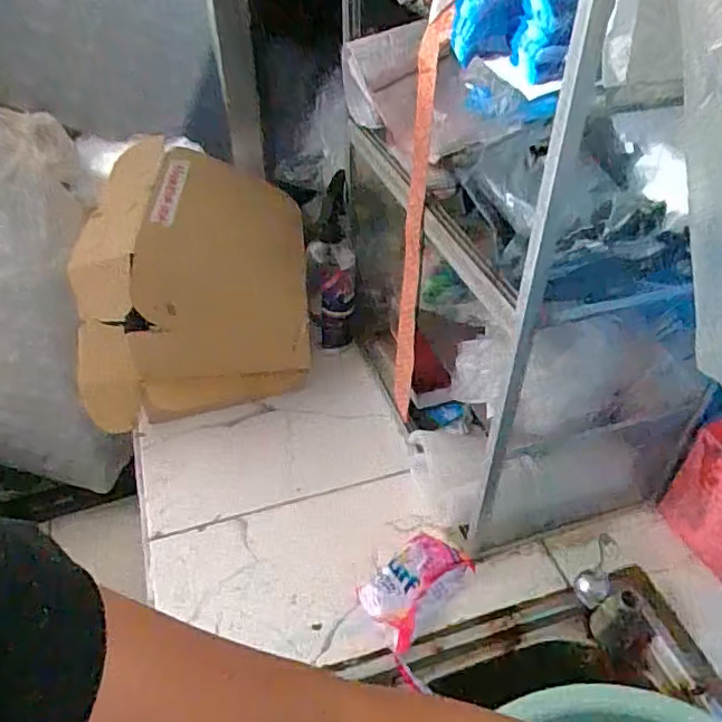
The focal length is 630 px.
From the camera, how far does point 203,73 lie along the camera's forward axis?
1.488 metres

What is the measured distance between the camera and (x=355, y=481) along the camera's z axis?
731 millimetres

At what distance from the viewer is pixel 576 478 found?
66.1 centimetres

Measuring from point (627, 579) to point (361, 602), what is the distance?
27.0 cm

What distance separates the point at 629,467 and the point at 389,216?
0.404m

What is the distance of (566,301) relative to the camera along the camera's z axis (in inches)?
18.08

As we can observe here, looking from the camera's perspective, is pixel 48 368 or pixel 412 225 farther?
pixel 48 368

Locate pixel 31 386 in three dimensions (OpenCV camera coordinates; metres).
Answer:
(-0.719, 0.055, 1.373)

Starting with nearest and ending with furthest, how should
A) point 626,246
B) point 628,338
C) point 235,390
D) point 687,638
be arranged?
point 626,246, point 628,338, point 687,638, point 235,390

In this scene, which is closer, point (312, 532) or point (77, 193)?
point (312, 532)

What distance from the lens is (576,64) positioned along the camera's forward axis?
1.090 feet

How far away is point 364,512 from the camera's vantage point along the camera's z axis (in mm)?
700

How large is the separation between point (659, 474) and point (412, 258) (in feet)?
1.160

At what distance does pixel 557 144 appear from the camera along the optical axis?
36.0cm

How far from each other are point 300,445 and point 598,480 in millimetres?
345

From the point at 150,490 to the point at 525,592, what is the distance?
42.1 cm

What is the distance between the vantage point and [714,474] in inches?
23.76

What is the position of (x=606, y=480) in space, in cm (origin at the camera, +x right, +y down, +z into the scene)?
(26.2, 12.7, 67.0)

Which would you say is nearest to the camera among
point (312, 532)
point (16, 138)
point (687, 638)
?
point (687, 638)

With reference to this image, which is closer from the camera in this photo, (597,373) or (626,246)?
(626,246)

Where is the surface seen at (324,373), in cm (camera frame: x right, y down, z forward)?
(-5.0, 1.8, 86.0)

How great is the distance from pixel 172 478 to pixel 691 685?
0.564 meters

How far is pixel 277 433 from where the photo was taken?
0.787 metres
